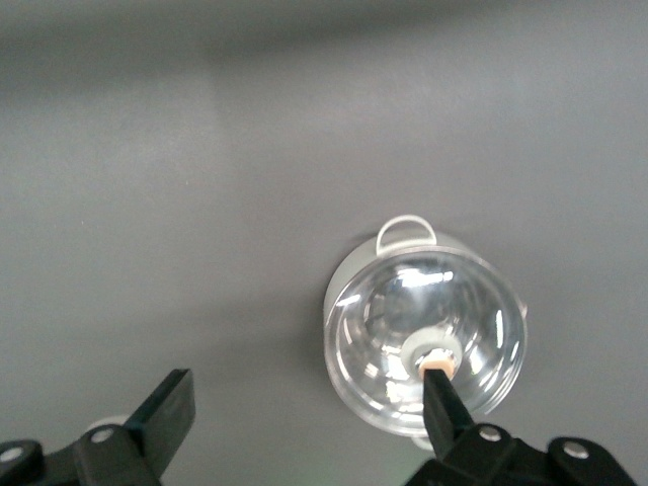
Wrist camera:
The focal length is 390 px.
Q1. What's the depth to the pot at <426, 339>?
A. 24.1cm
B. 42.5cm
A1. B.

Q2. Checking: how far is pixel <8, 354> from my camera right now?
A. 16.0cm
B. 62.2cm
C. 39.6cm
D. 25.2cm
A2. B.

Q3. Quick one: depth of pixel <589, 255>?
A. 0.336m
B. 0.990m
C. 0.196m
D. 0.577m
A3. D.

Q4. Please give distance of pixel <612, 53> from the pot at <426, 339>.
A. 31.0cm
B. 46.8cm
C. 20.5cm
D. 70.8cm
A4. B.

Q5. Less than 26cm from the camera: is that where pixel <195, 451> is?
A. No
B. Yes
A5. A.

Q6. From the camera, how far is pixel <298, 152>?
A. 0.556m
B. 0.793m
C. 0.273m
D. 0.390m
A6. A.

